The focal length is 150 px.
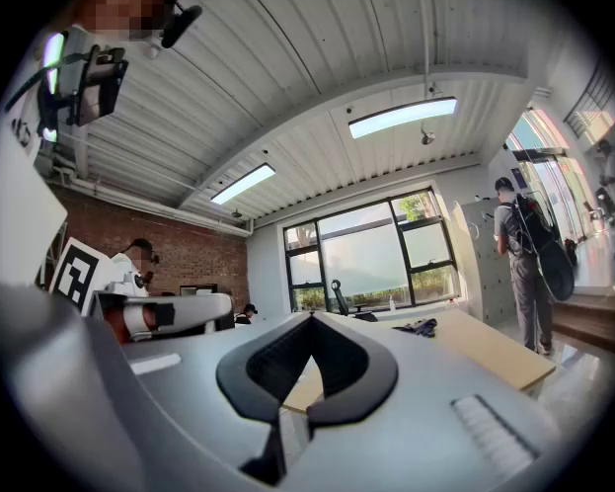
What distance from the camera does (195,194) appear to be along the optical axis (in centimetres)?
200.7

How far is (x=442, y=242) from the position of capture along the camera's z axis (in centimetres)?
213.3

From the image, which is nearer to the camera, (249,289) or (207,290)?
(207,290)

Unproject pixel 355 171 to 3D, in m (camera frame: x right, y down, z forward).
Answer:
(0.838, -1.298, 2.328)

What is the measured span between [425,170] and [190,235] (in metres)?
4.732

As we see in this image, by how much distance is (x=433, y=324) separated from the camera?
0.692m

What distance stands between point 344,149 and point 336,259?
2095 mm

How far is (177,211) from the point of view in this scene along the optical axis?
2067mm

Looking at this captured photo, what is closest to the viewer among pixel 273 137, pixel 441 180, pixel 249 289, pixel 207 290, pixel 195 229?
pixel 207 290

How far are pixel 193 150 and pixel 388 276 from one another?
3672mm

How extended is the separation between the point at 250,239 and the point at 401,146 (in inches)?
154.89

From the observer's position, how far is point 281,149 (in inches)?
68.53

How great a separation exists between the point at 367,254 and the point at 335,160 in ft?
6.061

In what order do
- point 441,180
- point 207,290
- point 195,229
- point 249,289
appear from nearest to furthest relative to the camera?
point 207,290
point 441,180
point 195,229
point 249,289

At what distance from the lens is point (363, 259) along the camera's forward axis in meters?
2.848

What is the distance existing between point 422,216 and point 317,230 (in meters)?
2.205

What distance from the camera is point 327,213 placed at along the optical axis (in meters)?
3.257

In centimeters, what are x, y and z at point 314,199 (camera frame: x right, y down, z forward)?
(14.3, -99.1, 303.0)

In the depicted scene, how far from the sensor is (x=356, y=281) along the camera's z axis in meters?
2.856

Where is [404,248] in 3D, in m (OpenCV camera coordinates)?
(1.800, 0.059, 2.458)

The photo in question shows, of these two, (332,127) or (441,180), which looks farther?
(441,180)

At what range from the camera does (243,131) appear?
1.360m
